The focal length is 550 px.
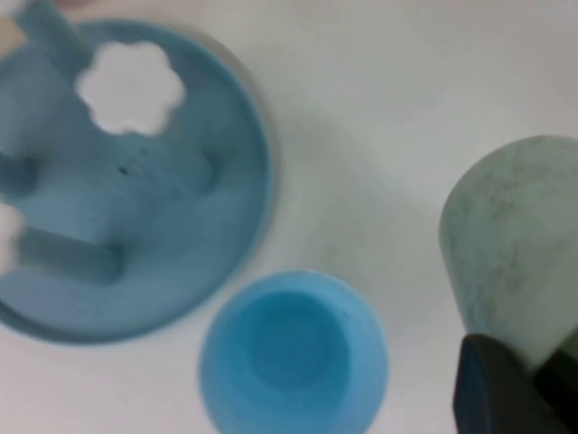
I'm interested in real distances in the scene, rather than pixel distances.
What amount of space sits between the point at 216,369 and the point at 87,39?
226 mm

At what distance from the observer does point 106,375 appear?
12.10 inches

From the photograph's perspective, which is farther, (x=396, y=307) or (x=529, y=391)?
(x=396, y=307)

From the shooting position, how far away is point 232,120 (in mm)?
335

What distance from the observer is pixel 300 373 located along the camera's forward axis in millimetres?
304

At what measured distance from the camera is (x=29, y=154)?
32.6cm

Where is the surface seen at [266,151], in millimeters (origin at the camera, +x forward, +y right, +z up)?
(329, -12, 47)

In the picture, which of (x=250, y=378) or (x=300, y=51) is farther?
(x=300, y=51)

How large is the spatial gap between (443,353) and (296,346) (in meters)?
0.086

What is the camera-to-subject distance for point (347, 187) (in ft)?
1.094

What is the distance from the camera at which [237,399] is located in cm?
24.0

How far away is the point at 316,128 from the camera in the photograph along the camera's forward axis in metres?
0.341

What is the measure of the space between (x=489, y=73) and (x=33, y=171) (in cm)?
28.6

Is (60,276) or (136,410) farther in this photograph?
(136,410)

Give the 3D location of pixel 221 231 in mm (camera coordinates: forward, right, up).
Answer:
(322, -39, -1)

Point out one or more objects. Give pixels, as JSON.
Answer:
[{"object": "cup", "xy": [514, 263]}]

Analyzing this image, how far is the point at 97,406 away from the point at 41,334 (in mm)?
51

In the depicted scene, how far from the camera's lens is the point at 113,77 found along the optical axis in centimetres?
18.4
